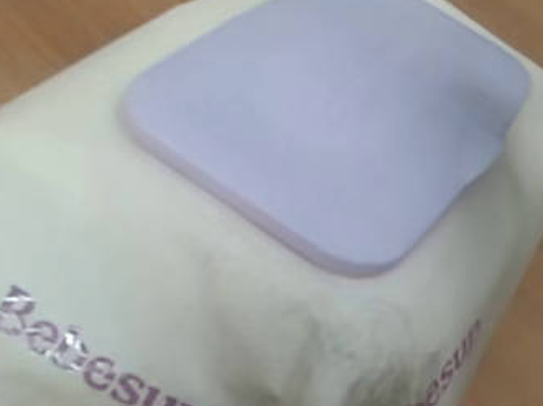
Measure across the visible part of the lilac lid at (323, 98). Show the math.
Physical size ≈ 6.9 cm
Edges: (218, 27), (460, 192)
Size in pixels = √((460 − 218)² + (192 − 27)²) = 293 px
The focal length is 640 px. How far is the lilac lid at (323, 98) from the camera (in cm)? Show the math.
Distance = focal length × physical size ÷ size in pixels = 640 × 6.9 ÷ 293 = 15.1 cm
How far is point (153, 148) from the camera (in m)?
0.12
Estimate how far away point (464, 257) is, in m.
0.14
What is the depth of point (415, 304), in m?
0.13
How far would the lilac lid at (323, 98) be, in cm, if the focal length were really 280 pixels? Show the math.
Distance = focal length × physical size ÷ size in pixels = 280 × 6.9 ÷ 293 = 6.6 cm
